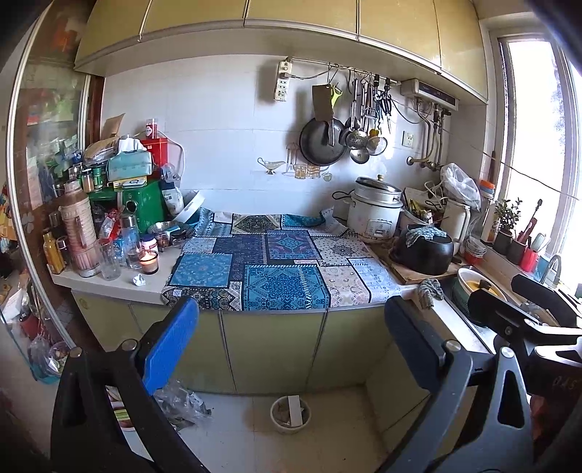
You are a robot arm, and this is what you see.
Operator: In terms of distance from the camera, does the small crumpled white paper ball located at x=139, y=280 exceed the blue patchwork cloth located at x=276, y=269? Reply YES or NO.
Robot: NO
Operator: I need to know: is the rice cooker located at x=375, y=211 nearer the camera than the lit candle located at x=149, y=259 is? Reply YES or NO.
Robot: NO
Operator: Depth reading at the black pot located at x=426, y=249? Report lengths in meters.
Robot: approx. 0.708 m
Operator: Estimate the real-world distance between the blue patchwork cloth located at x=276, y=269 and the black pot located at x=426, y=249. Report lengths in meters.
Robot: approx. 0.539 m
